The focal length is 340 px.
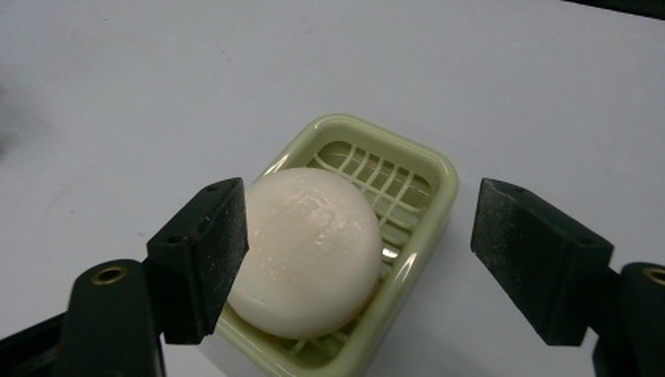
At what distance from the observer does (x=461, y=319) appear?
154 mm

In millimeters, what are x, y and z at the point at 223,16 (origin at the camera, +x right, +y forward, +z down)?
(-99, 310, -157)

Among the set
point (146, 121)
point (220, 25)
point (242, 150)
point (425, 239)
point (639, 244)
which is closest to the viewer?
point (425, 239)

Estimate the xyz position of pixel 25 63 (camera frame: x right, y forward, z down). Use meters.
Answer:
(-0.273, 0.303, -0.111)

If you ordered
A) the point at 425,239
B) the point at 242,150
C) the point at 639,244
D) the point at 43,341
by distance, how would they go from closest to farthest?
the point at 43,341 < the point at 425,239 < the point at 639,244 < the point at 242,150

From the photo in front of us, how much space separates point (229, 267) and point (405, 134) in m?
0.160

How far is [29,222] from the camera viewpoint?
0.207m

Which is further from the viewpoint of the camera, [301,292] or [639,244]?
[639,244]

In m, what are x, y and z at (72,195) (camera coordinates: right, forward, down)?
(-0.164, 0.214, 0.005)

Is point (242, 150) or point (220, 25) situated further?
point (220, 25)

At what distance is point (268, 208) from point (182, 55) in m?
0.217

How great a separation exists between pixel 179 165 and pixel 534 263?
0.205m

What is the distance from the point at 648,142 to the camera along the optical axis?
195 millimetres

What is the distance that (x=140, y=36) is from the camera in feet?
1.004

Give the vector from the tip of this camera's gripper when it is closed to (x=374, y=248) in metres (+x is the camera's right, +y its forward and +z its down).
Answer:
(0.007, 0.012, 0.016)

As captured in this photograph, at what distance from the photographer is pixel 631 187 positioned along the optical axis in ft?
0.593

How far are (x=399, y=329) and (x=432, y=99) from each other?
0.489 ft

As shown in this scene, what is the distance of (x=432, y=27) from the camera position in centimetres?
27.2

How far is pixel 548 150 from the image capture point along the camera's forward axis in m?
0.199

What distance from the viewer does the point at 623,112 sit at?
0.208 metres

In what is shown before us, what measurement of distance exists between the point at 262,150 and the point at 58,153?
5.82 inches

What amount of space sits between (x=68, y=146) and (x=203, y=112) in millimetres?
97

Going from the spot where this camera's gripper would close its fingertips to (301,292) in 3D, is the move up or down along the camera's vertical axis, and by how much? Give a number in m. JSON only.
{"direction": "down", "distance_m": 0.029}

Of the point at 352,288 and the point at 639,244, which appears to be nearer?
the point at 352,288

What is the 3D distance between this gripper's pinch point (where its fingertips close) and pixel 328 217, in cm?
2.0

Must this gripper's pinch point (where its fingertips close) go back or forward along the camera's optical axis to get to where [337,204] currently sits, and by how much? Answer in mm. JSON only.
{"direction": "forward", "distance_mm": 19}

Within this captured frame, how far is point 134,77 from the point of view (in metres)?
0.275
